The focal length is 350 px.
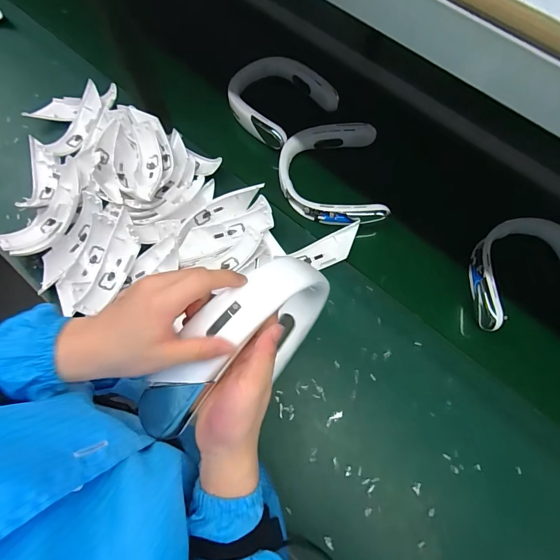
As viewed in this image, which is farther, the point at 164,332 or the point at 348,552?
the point at 348,552

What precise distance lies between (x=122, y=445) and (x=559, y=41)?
15.81 inches

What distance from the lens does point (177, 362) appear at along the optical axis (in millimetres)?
289

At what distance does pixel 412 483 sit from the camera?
527mm

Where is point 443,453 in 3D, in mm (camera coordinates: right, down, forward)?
(248, 261, 539)

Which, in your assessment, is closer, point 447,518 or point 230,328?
point 230,328

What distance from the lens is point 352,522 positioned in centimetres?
50.8

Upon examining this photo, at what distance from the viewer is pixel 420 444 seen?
54.6 centimetres

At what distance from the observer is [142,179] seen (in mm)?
651

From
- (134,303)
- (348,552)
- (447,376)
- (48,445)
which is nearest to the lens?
(48,445)

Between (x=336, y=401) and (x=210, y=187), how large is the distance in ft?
1.436

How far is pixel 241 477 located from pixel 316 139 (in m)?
0.620

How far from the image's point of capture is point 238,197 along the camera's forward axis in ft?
2.100

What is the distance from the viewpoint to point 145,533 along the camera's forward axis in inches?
9.59

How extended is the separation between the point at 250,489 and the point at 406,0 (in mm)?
380

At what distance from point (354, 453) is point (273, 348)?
1.132ft

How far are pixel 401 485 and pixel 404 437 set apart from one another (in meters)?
0.065

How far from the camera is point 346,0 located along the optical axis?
273mm

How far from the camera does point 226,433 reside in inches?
10.64

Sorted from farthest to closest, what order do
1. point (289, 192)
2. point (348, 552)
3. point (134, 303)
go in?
1. point (289, 192)
2. point (348, 552)
3. point (134, 303)

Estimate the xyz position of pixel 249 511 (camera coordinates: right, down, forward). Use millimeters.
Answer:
(-22, 170, 269)

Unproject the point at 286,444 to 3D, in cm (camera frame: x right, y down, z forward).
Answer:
(1.0, 25.2, 55.5)

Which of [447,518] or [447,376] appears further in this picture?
[447,376]
